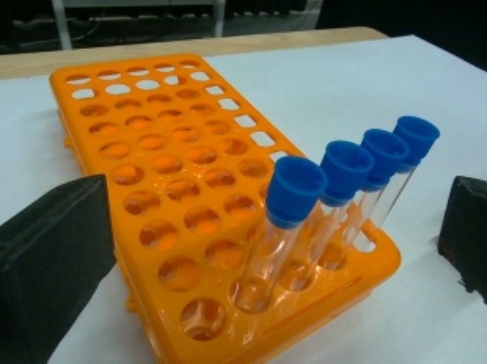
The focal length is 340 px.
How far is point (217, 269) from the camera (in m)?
0.151
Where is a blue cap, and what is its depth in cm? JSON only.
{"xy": [346, 163], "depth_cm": 11.5}
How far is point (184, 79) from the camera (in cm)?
27.3
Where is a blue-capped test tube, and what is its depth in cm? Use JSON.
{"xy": [297, 184], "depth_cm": 10.3}
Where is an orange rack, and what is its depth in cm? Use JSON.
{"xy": [165, 131], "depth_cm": 21.8}
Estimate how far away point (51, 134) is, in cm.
27.2
